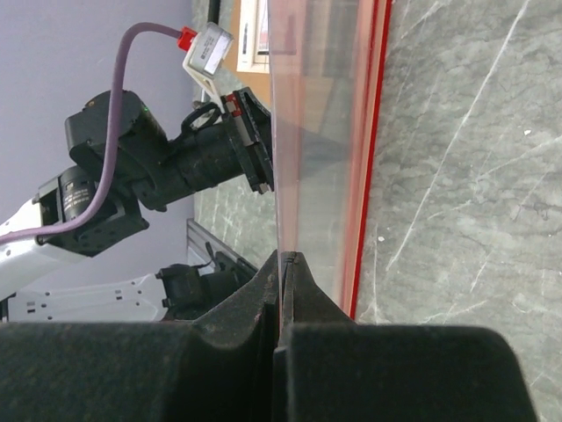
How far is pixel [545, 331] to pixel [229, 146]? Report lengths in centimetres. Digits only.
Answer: 29.5
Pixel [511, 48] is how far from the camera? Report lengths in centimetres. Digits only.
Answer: 26.0
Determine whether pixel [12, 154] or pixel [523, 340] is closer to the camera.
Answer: pixel [523, 340]
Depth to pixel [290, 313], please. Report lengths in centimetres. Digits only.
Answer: 8.4
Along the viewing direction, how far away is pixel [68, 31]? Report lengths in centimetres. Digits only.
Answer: 73.0
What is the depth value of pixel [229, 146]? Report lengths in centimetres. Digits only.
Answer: 36.1
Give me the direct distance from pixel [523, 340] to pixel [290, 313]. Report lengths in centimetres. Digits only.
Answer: 26.9
